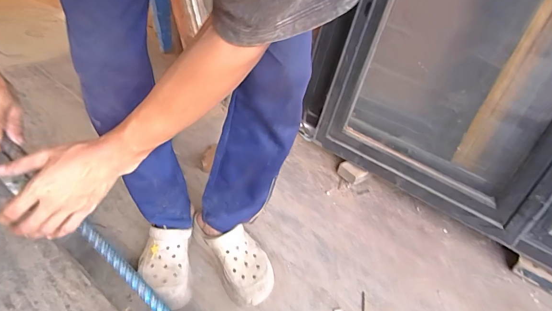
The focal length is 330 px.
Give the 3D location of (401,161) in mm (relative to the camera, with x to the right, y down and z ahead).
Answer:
(371, 18, 983)

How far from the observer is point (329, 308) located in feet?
2.434

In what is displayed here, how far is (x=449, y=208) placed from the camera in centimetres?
91.7

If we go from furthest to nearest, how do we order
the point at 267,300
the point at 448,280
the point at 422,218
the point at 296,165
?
the point at 296,165 → the point at 422,218 → the point at 448,280 → the point at 267,300

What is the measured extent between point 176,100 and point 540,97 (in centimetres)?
91.6

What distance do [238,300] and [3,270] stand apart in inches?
21.11

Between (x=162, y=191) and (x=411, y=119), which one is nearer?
(x=162, y=191)

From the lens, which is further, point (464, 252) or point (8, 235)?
point (464, 252)

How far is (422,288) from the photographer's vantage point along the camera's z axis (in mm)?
815

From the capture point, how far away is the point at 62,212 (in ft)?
1.256

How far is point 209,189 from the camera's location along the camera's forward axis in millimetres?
702

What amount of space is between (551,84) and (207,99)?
0.887m

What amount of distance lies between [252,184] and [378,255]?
1.434ft

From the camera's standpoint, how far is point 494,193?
899mm

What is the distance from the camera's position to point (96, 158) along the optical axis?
389mm

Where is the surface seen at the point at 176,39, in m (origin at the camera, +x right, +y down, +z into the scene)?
(-0.441, -0.511, 1.435)

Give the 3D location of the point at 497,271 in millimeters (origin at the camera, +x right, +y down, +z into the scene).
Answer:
(580, 304, 885)

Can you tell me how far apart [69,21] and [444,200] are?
0.940 m

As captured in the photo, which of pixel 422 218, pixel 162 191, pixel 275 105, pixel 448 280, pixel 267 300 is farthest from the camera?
pixel 422 218

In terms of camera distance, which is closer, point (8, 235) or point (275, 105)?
point (275, 105)

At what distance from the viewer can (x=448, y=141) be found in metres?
0.981

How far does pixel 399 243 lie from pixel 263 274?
42.0 cm

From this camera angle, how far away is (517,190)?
84.5 cm
